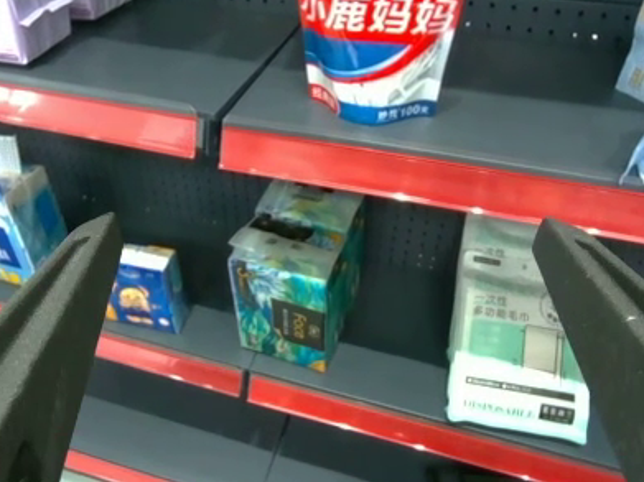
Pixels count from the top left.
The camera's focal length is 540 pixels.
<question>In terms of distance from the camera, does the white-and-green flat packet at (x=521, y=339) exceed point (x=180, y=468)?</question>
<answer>no</answer>
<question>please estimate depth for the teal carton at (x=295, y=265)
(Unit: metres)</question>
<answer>0.638 metres</answer>
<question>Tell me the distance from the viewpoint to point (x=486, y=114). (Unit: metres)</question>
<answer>0.523 metres</answer>
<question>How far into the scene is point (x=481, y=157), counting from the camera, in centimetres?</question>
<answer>46.0 centimetres</answer>
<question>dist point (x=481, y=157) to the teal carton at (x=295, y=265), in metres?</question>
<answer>0.261 metres</answer>
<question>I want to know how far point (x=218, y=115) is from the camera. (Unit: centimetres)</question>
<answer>49.6 centimetres</answer>
